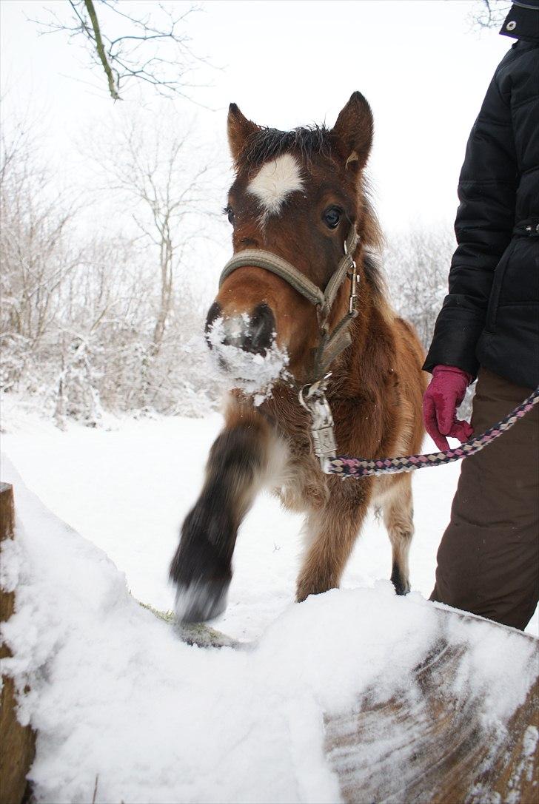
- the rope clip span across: 32 millimeters
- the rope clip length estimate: 127 millimeters
